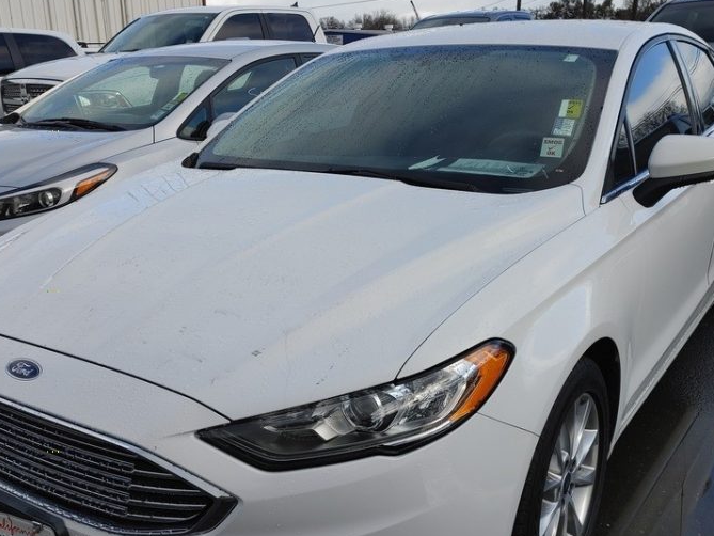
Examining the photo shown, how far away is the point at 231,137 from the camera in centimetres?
333

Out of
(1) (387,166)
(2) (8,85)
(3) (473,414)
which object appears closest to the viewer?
(3) (473,414)

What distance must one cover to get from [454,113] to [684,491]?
5.20ft

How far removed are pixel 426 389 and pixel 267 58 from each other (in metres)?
4.70

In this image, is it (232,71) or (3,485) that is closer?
(3,485)

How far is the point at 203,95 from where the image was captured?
5.48 meters

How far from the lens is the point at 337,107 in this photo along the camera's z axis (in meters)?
3.18

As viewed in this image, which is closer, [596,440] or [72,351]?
[72,351]

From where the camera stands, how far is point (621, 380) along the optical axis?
95.4 inches

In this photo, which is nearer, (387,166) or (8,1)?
(387,166)

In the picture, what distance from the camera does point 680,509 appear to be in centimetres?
276

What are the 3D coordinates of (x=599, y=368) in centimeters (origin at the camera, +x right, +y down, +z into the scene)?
(69, 29, 228)

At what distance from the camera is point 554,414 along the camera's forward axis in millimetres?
1973

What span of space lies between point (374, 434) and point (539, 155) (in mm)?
1330

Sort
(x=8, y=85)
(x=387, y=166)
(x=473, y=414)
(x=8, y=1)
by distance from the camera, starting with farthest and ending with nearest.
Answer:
(x=8, y=1) → (x=8, y=85) → (x=387, y=166) → (x=473, y=414)

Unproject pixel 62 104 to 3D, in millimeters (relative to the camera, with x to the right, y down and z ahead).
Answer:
(-2086, -1158, 5727)

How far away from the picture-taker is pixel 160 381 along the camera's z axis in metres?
1.74

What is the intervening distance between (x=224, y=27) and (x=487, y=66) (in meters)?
6.97

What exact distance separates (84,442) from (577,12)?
5001cm

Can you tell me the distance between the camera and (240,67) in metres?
5.74

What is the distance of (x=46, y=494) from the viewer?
1.85 m

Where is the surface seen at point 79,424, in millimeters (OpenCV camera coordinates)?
(-604, 340, 1732)

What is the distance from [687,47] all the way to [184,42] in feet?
22.1
